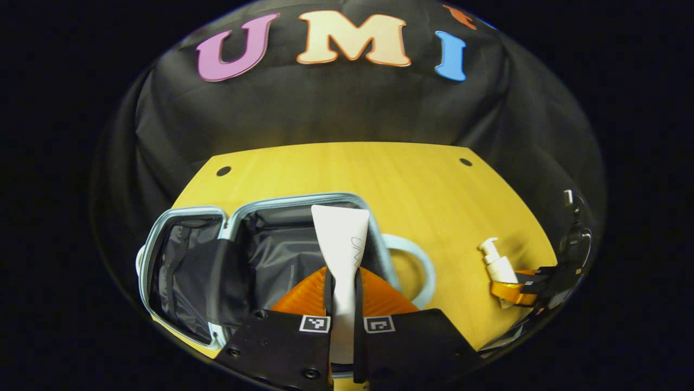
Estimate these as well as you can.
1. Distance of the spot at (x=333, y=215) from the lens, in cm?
16.5 centimetres.
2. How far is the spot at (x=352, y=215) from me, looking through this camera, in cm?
16.6 centimetres.
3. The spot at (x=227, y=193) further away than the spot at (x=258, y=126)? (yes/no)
No.
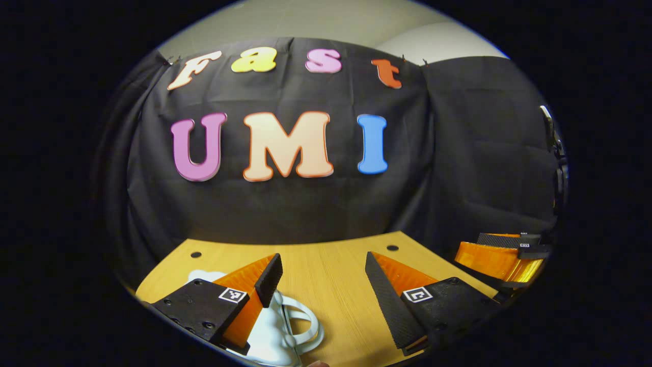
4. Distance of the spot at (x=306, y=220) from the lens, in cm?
64.9 centimetres.
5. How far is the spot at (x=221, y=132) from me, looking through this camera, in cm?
49.7 centimetres.
